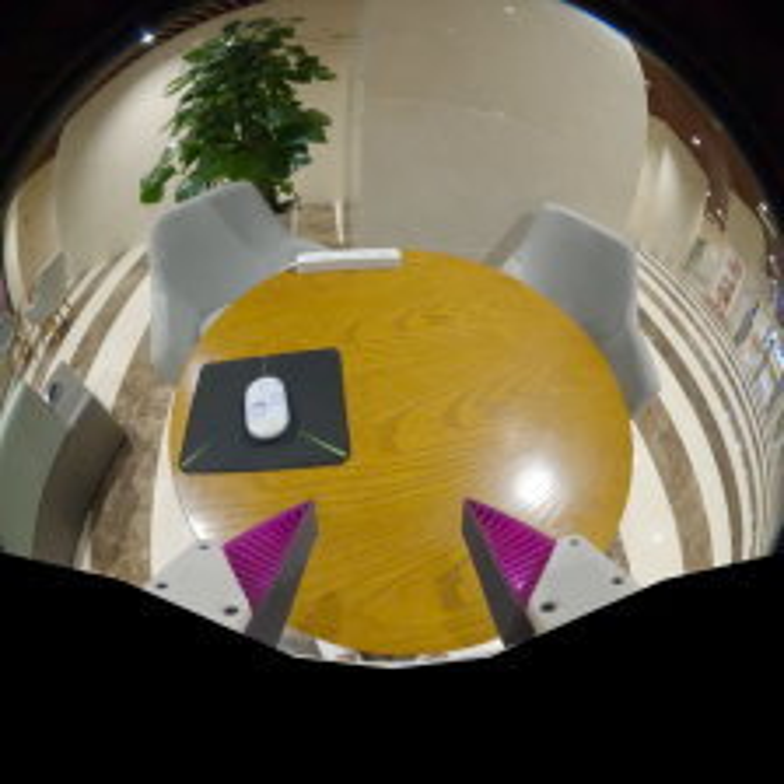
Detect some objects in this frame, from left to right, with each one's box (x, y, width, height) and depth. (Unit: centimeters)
gray chair: [147, 182, 175, 203]; 91.1 cm
black mouse pad: [178, 350, 172, 122]; 37.1 cm
white computer mouse: [245, 374, 45, 67]; 37.3 cm
white power strip: [294, 248, 108, 25]; 63.5 cm
gray chair: [486, 203, 176, 213]; 98.4 cm

